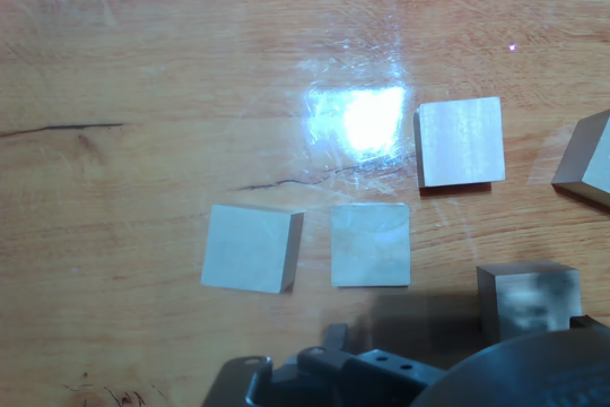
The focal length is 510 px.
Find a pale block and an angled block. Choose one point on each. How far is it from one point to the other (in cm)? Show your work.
Pale block: pixel (369, 225), depth ~ 36.7 cm
Angled block: pixel (458, 124), depth ~ 36.8 cm
Difference across the image ~ 9.6 cm
Depth difference = 36.8 - 36.7 = 0.1 cm
Total distance = sqrt(difference across the image**2 + depth difference**2) = sqrt(9.6**2 + 0.1**2) = 9.6 cm
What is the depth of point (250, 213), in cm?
36.6
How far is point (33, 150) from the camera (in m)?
0.426
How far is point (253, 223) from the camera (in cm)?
36.6
